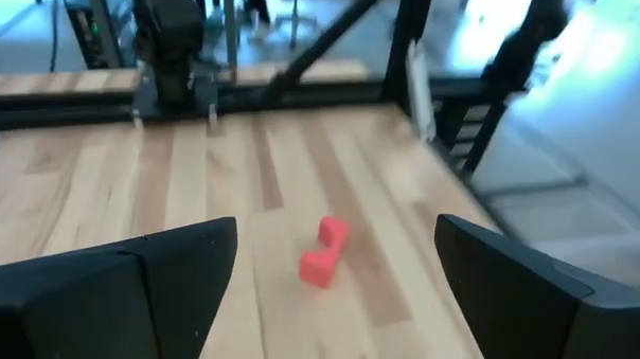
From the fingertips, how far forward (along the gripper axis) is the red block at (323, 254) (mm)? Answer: approx. 174 mm
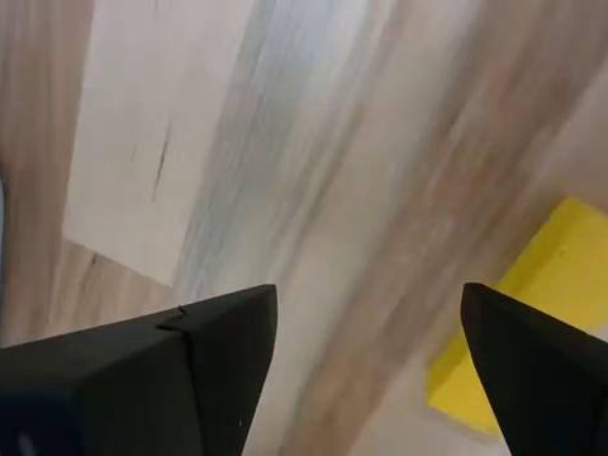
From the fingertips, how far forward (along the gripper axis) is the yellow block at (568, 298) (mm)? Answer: approx. 7 mm
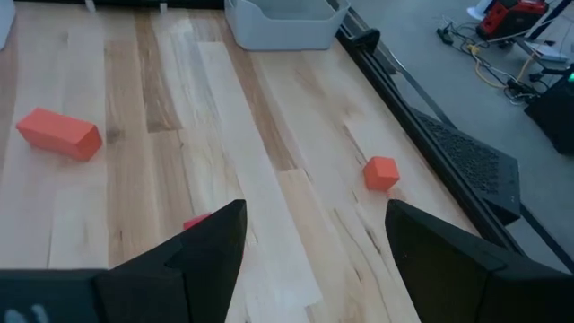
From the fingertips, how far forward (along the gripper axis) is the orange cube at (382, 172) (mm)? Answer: approx. 225 mm
